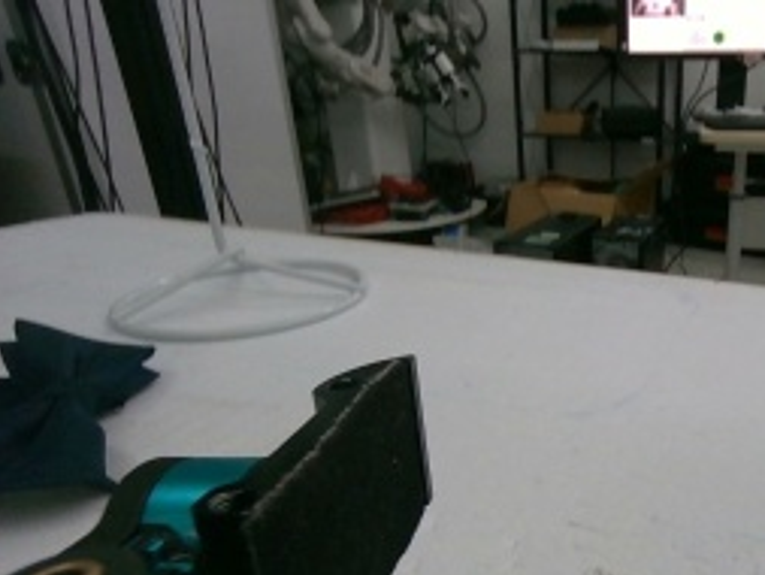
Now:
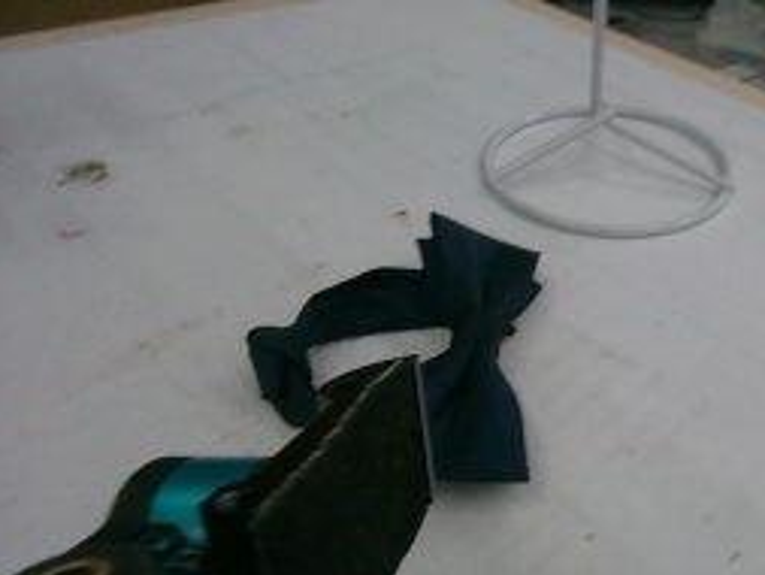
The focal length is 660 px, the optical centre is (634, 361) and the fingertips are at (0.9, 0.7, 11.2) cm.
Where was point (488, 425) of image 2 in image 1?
[58, 450]
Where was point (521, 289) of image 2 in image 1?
[124, 370]
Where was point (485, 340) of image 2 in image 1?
[69, 397]
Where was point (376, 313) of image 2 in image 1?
out of view
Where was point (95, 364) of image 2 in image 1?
out of view
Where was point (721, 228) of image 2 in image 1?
[353, 316]
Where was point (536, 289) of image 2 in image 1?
[150, 375]
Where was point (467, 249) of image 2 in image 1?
[58, 348]
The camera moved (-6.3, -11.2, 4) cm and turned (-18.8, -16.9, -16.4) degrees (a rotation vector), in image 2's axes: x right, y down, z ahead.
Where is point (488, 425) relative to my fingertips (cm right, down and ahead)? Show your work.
Same point in image 1: (58, 450)
Lens distortion: small
Corrected for the turn = (58, 450) rotated by (18.8, 16.9, 16.4) degrees = (347, 116)
Shift in y = 116 − 425 = -309 px
Pixels from centre = 116 − 361 = -245 px
Depth = (focal length × move down − pixels from centre × move ahead) / shift = (660 × (-11.2) − (-245) × 4) / (-309) = (-7392 − (-980)) / (-309) = -6412 / (-309) = 20.8 cm
Right of the camera = (x − centre x) × depth / focal length = (488 − 634) × 20.8 / 660 = -4.6 cm
Down from the camera = (y − centre y) × depth / focal length = (425 − 361) × 20.8 / 660 = 2.0 cm
From the fingertips = (right, down, depth) − fingertips = (-4.6, 2.0, 20.8) − (0.9, 0.7, 11.2) = (-5.5, 1.3, 9.6) cm
Would the fingertips close on that exact spot? no
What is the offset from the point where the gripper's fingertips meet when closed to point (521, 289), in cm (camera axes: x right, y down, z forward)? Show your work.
Same point in image 1: (124, 370)
Lens distortion: small
Corrected for the turn = (124, 370) rotated by (18.8, 16.9, 16.4) degrees = (402, 54)
Shift in y = 54 − 289 = -235 px
Pixels from centre = 54 − 361 = -307 px
Depth = (focal length × move down − pixels from centre × move ahead) / shift = (660 × (-11.2) − (-307) × 4) / (-235) = (-7392 − (-1228)) / (-235) = -6164 / (-235) = 26.2 cm
Right of the camera = (x − centre x) × depth / focal length = (521 − 634) × 26.2 / 660 = -4.5 cm
Down from the camera = (y − centre y) × depth / focal length = (289 − 361) × 26.2 / 660 = -2.9 cm
From the fingertips = (right, down, depth) − fingertips = (-4.5, -2.9, 26.2) − (0.9, 0.7, 11.2) = (-5.4, -3.6, 15.0) cm
Would the fingertips close on that exact spot? no
